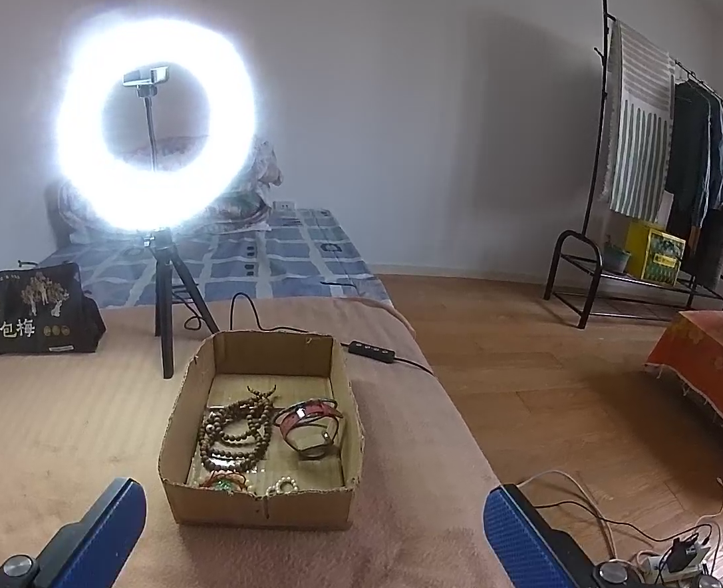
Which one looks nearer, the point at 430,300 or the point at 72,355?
the point at 72,355

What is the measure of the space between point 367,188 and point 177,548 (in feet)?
5.628

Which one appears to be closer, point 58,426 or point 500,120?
point 58,426

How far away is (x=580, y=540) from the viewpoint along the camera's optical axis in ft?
2.118

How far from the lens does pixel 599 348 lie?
150.7cm

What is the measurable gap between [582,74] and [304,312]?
2111 millimetres

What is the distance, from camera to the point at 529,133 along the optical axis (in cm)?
185.5

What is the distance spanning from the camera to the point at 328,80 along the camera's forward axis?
1.600 m

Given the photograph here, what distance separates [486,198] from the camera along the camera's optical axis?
1.952 meters

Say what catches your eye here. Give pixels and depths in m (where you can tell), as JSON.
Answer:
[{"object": "shallow brown cardboard box", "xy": [265, 502], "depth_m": 0.278}, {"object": "red strap bracelet", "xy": [311, 422]}]

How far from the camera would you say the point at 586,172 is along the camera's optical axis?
6.505ft

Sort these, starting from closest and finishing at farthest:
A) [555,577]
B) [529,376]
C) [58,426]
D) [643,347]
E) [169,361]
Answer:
1. [555,577]
2. [58,426]
3. [169,361]
4. [529,376]
5. [643,347]

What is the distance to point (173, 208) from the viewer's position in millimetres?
486

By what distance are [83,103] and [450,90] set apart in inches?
65.52

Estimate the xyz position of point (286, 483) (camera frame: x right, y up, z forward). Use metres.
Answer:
(-0.069, -0.178, 0.353)

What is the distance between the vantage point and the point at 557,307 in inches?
73.31

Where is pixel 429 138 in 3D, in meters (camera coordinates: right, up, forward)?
(0.324, 0.723, 1.791)

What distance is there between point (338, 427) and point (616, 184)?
71.33 inches
